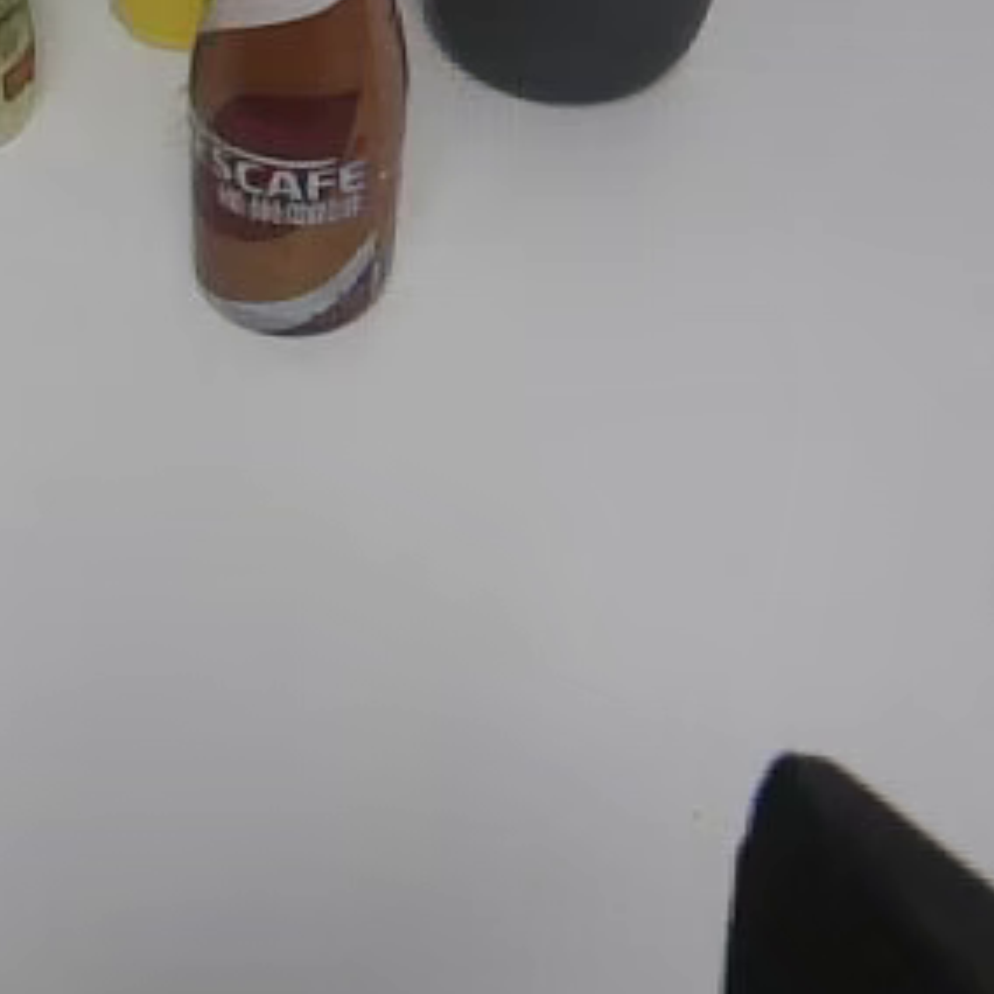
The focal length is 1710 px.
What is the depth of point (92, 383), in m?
0.456
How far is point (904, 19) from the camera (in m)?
0.560
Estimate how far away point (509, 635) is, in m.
0.409
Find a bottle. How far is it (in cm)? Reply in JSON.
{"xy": [295, 57], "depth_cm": 39.7}
